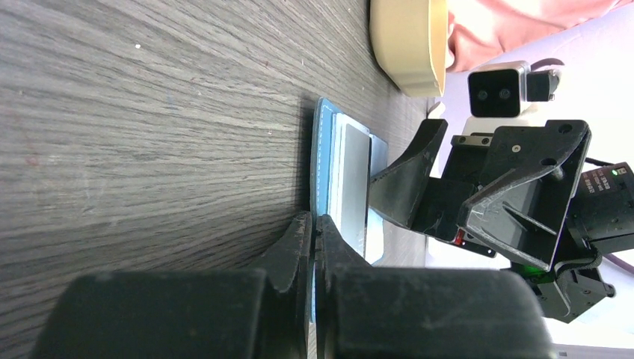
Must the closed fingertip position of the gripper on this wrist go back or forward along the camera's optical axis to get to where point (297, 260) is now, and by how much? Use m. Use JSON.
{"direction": "back", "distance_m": 0.060}

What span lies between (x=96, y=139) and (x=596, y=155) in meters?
0.86

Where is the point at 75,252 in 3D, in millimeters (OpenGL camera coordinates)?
(-48, -14, -63)

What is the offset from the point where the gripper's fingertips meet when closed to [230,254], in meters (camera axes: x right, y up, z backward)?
(-0.026, -0.006, 0.043)

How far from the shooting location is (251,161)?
116 mm

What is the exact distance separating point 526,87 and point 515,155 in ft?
0.21

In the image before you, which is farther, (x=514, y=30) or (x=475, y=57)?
(x=475, y=57)

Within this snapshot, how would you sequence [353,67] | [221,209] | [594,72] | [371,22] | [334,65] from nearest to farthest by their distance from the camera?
[221,209], [334,65], [353,67], [371,22], [594,72]

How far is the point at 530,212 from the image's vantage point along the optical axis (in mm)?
205

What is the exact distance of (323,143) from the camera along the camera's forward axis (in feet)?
0.50

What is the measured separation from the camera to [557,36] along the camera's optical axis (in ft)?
2.24

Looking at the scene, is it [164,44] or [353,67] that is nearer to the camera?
[164,44]

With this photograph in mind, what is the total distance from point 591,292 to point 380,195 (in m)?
0.23

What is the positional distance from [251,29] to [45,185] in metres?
0.08

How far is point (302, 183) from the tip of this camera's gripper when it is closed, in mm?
18

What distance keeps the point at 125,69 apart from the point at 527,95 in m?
0.28

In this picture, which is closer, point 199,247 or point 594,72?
point 199,247

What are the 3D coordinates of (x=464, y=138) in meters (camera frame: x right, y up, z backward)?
(0.128, 0.037, -0.280)

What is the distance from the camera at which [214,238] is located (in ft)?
0.33

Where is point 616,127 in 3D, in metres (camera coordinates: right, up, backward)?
(0.603, 0.109, -0.643)

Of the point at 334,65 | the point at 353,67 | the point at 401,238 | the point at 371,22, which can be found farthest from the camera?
the point at 401,238

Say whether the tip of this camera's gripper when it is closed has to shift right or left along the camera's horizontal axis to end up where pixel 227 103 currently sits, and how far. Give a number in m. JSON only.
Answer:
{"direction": "left", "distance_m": 0.026}

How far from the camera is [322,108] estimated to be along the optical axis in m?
0.15

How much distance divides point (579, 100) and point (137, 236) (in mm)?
857

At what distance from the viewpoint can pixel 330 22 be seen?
174 millimetres

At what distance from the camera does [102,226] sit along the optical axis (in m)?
0.07

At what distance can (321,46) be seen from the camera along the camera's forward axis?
16.4 centimetres
